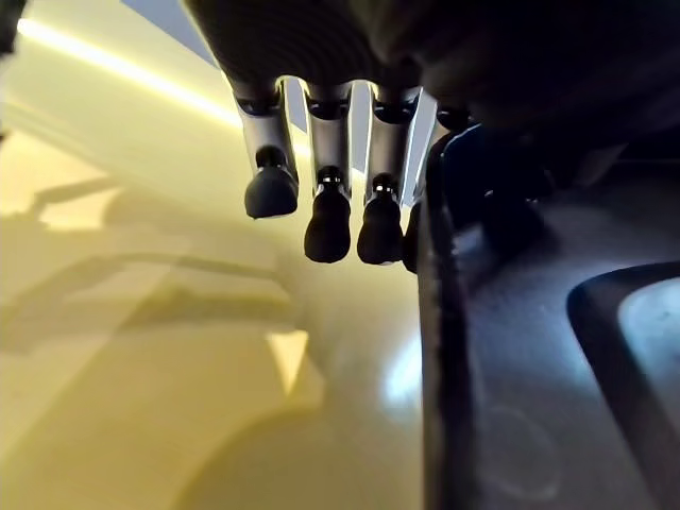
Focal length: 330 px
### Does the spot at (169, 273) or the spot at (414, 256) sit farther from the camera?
spot at (169, 273)

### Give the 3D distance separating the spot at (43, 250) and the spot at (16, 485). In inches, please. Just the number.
3.1

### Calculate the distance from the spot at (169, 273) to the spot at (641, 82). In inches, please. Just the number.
6.3

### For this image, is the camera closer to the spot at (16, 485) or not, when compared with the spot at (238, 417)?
yes

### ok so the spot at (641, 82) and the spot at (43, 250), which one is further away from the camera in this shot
spot at (43, 250)

